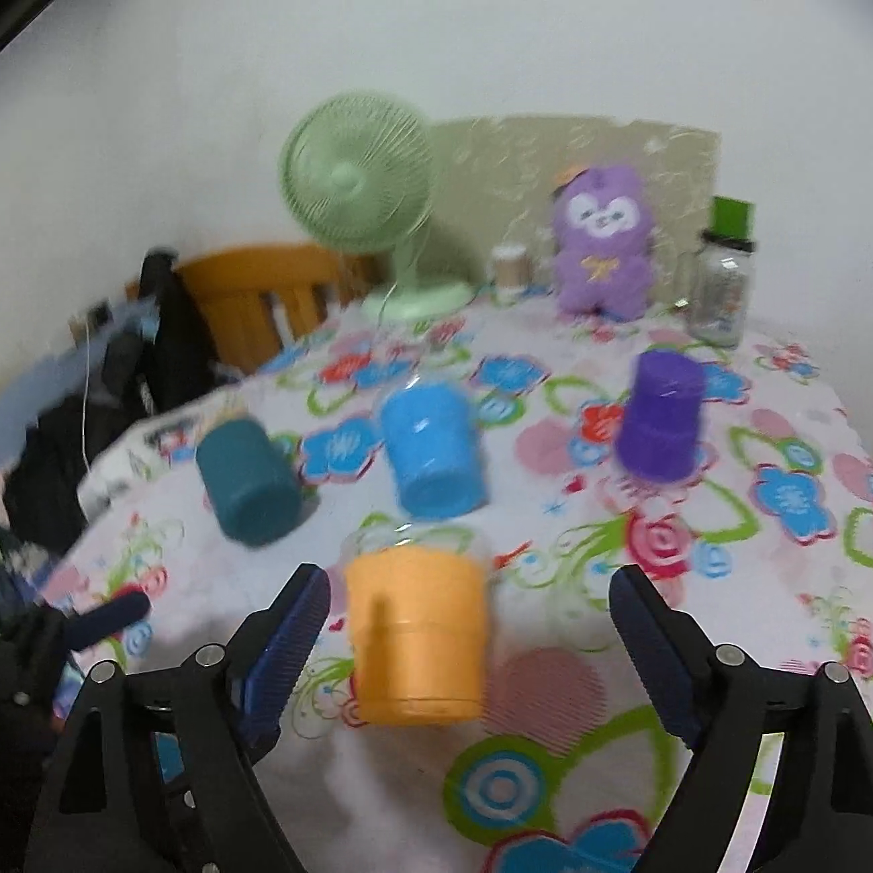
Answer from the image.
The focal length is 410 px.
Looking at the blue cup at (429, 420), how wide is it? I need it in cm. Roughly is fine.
6
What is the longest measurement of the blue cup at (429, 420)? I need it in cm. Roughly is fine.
9
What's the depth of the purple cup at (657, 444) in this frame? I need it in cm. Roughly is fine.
25
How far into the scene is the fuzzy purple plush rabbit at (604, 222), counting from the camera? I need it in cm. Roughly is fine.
44
